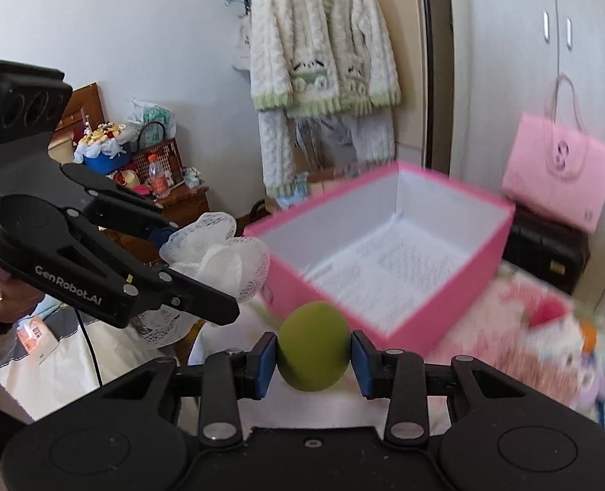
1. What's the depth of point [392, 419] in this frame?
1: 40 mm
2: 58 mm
2
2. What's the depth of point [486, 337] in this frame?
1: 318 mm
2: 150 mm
1
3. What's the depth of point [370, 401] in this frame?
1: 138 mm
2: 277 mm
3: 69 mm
2
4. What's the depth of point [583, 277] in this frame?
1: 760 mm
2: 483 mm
1
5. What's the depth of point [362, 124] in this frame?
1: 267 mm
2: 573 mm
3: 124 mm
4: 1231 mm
4
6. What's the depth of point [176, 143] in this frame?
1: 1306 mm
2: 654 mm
1
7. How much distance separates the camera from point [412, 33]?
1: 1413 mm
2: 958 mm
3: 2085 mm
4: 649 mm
2
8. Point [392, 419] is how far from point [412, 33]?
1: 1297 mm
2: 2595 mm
1
